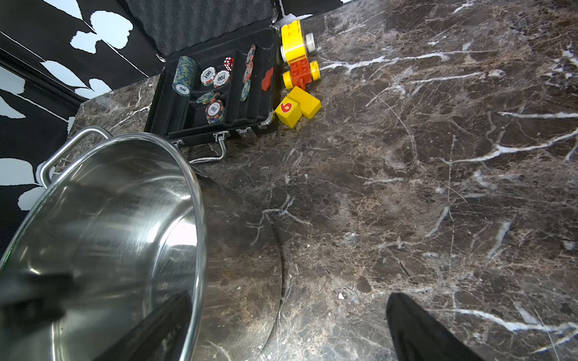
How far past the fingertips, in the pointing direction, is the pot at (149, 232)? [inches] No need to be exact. 7 in
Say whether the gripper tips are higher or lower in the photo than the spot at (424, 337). higher
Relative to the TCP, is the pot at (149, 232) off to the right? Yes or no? no
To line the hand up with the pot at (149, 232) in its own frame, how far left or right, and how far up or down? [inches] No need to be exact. 9 in to the left, then 5 in down
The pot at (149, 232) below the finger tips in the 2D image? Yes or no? no
